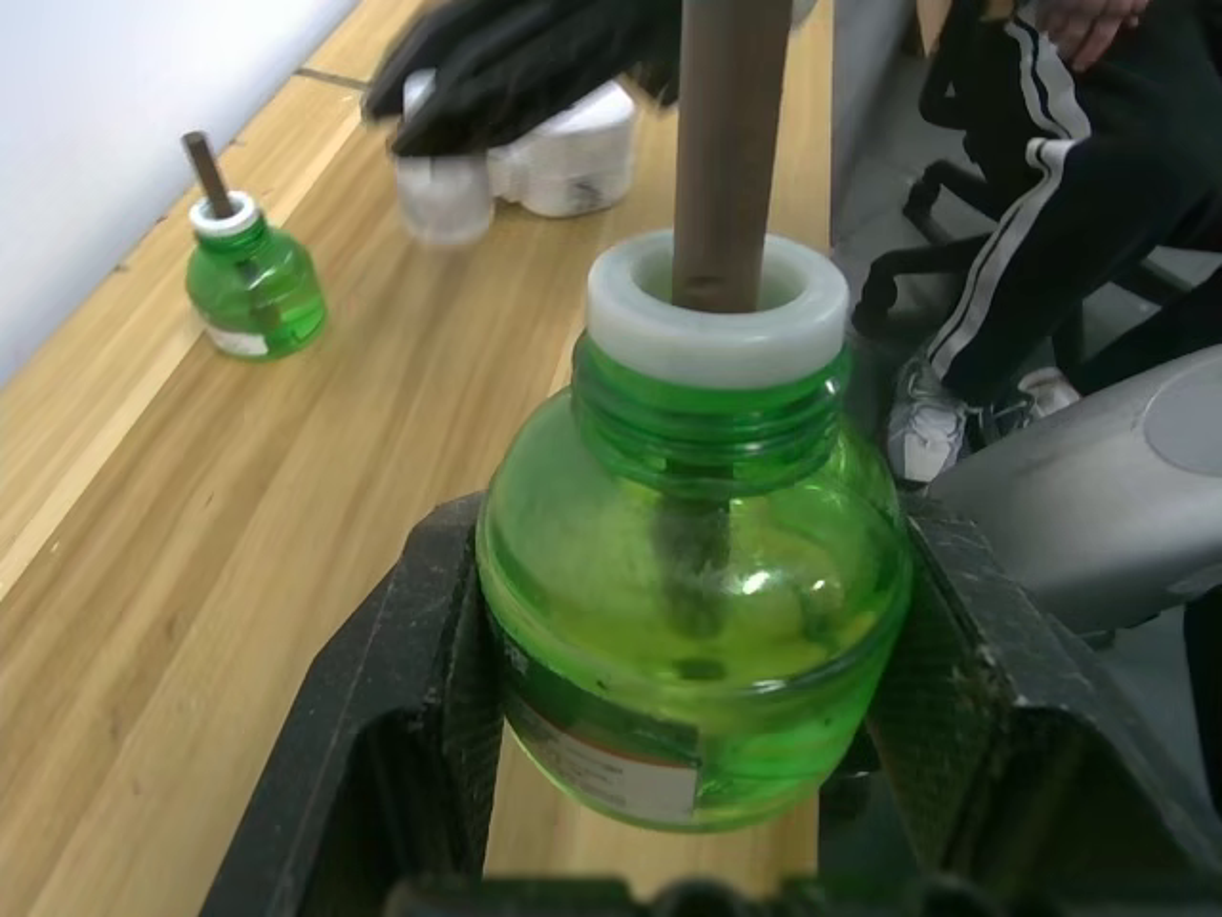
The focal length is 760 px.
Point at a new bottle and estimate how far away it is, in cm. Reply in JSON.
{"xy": [690, 593], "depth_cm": 6.3}
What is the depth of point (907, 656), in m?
0.072
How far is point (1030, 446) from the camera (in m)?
0.330
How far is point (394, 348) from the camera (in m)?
0.279
